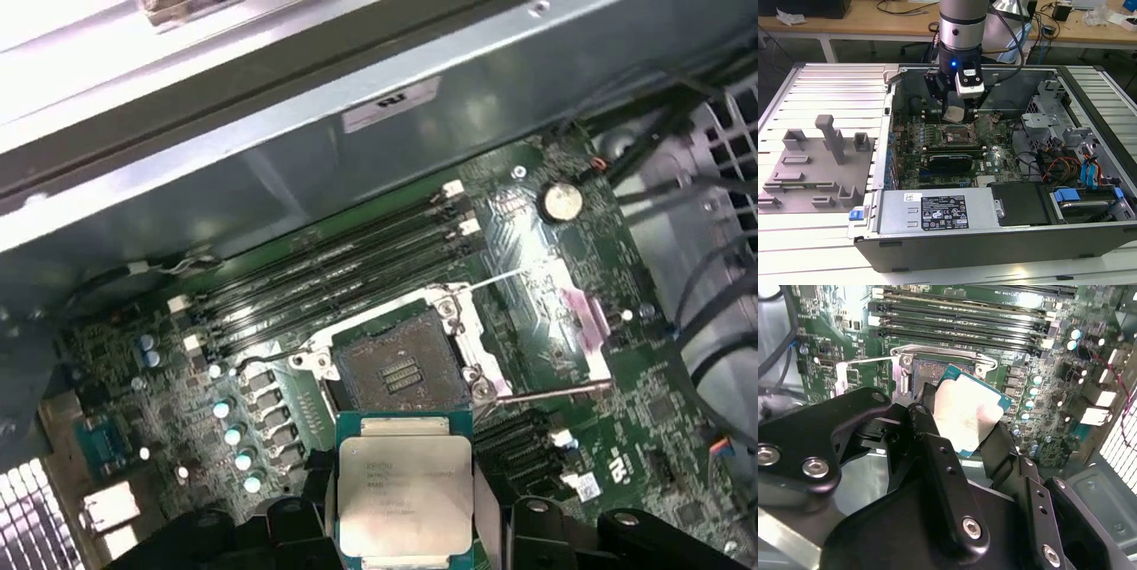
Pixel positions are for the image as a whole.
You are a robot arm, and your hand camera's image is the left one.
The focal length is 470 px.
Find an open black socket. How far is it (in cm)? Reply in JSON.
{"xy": [396, 374], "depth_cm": 24.6}
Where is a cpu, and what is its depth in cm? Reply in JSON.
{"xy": [404, 487], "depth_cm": 14.4}
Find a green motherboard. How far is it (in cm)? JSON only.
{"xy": [557, 287], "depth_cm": 25.0}
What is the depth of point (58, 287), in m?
0.181
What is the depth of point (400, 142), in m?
0.180
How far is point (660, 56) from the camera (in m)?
0.210
